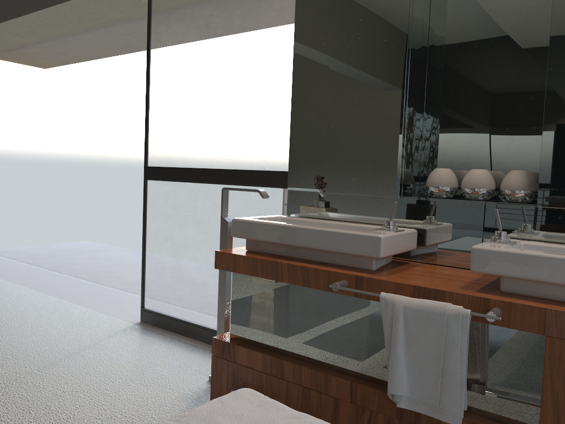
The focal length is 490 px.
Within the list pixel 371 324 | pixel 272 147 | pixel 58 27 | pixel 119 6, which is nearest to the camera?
pixel 371 324

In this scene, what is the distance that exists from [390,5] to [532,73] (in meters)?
0.67

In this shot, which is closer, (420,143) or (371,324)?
(371,324)

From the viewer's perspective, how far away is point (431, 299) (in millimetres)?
1627

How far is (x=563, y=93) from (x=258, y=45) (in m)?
4.08

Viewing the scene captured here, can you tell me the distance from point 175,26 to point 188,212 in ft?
16.4

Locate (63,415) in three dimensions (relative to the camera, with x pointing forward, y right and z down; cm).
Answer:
(208, -93, 89)

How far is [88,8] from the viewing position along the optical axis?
386cm

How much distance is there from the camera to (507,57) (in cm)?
210

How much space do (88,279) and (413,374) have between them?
12.5 feet

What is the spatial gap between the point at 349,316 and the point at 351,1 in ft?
4.69

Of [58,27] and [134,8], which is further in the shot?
[58,27]

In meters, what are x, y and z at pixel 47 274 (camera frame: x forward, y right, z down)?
(4.79, -2.30, 0.66)

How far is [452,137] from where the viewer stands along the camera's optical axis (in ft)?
7.36

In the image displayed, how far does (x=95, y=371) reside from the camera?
2552 millimetres

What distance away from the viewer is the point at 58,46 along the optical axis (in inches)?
203

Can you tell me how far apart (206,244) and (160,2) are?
5371 mm

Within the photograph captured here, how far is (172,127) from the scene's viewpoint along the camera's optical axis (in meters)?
5.86

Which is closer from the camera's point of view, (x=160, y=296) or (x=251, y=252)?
(x=251, y=252)

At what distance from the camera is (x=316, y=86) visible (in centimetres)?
242

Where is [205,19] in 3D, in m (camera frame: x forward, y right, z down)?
(8.72, -1.37, -3.35)

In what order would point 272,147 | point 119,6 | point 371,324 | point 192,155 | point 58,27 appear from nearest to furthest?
point 371,324
point 119,6
point 58,27
point 272,147
point 192,155

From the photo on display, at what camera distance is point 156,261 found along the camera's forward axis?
9804 mm
